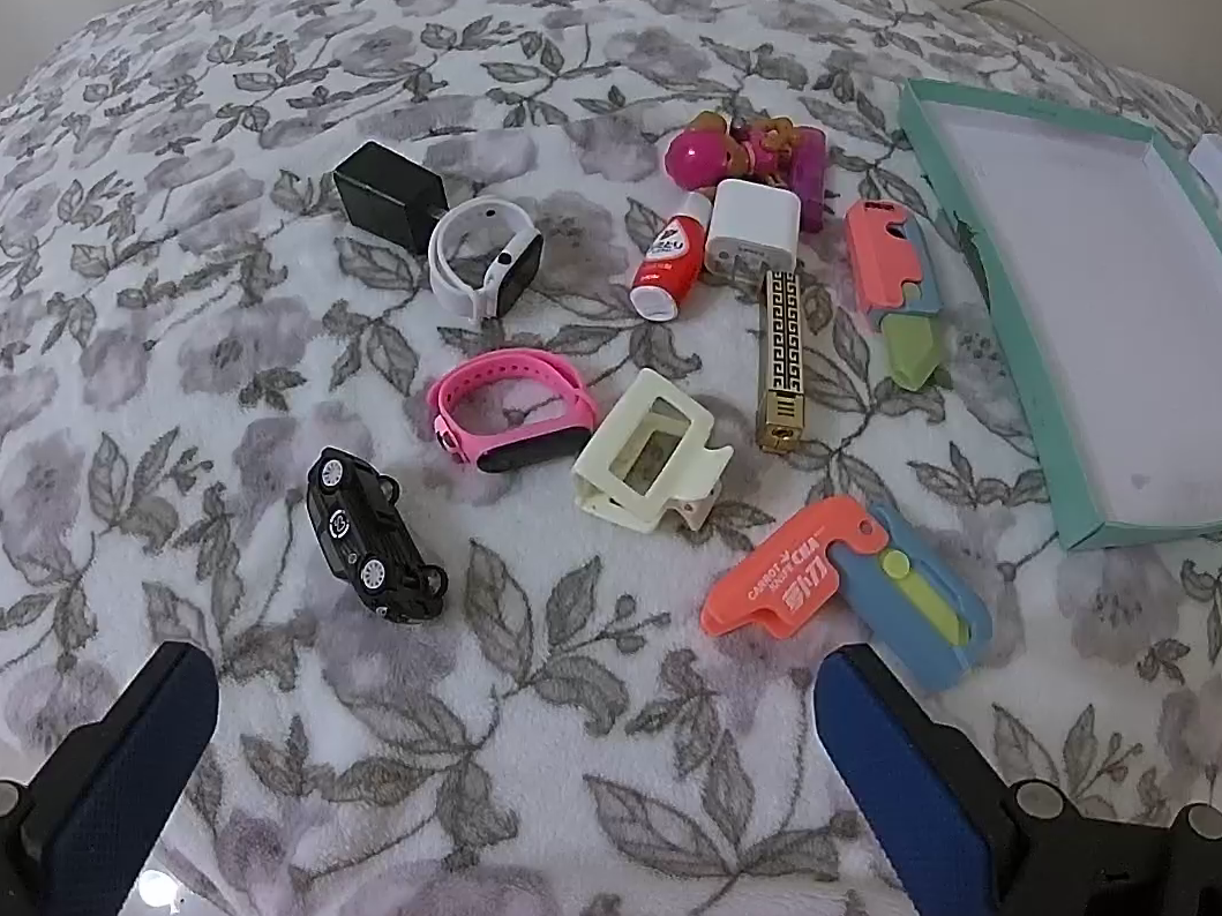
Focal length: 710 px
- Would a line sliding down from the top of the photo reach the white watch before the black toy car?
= yes
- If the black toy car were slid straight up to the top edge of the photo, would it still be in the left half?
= yes
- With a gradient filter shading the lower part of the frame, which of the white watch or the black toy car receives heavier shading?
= the black toy car
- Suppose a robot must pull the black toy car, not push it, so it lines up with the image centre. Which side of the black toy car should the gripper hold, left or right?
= right
